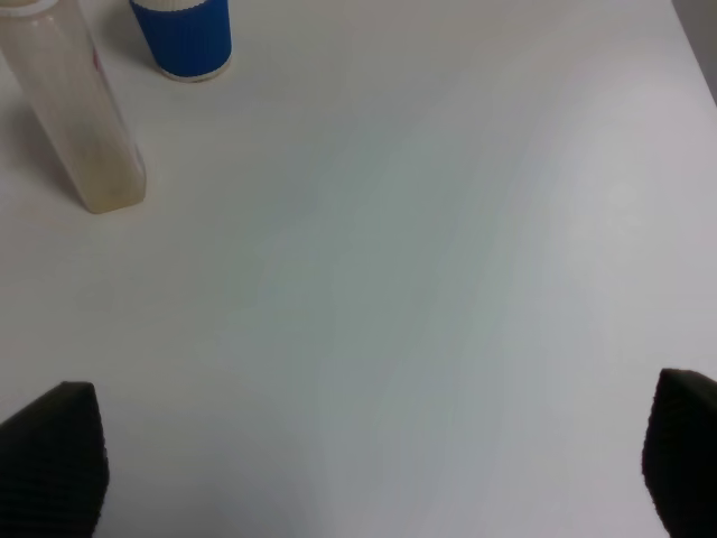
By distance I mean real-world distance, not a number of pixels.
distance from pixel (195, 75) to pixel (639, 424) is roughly 14.7 in
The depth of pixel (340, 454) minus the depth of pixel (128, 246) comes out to -3.1 in.
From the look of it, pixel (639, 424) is 13.7 in from the camera.
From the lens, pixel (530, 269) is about 16.0 in away.
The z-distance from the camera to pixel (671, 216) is 17.0 in.
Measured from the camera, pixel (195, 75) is 19.5 in away.
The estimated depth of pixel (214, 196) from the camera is 17.3 in.
